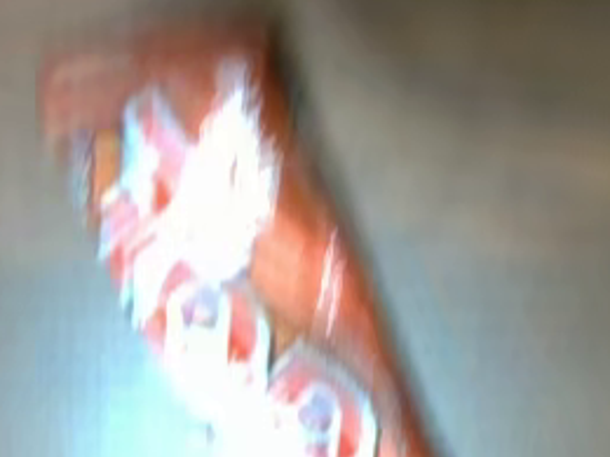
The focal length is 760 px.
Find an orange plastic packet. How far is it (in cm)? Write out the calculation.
Position in the image: (226, 251)
Edges: (204, 421), (388, 345)
Apparent size = sqrt((388 - 204)^2 + (421 - 345)^2) = 199 px
Physical size ≈ 4.8 cm
Distance from the camera = focal length * physical size / apparent size = 760 * 4.8 / 199 = 18.3 cm
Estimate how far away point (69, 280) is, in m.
0.171
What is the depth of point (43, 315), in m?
0.173
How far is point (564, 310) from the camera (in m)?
0.181
